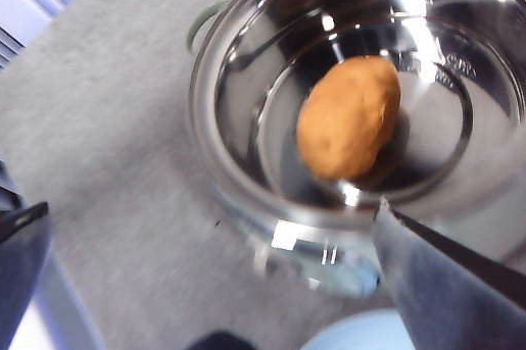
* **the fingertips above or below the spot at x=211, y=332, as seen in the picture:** above
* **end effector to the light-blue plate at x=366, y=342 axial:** 0.128 m
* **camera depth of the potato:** 0.310 m
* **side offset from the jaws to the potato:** right 0.090 m
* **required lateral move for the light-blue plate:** right
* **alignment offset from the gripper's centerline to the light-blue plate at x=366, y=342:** right 0.105 m / down 0.183 m
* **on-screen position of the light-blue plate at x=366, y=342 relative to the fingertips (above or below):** below
